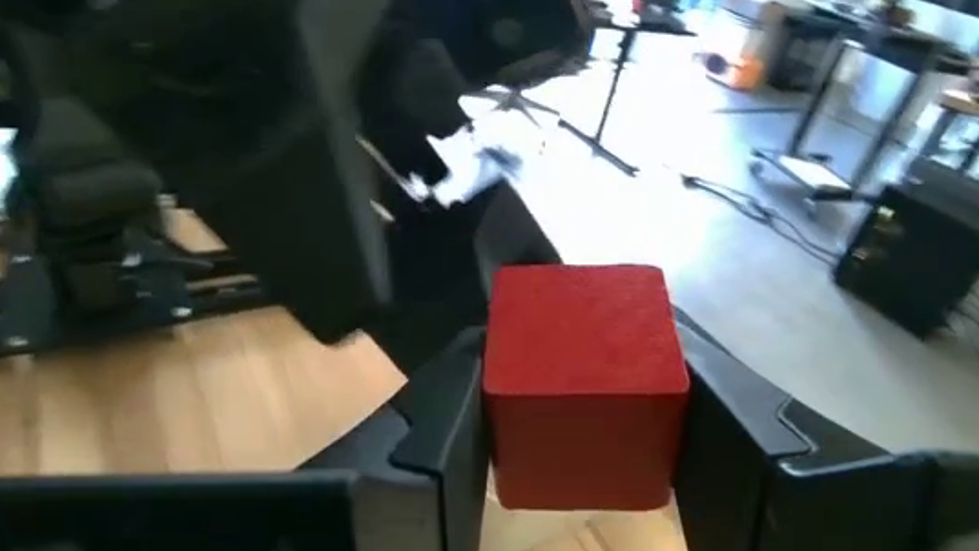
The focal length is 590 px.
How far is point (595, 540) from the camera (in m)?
0.417
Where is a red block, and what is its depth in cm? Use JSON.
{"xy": [584, 356], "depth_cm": 8.6}
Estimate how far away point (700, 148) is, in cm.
379.6
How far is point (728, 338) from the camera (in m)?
2.176
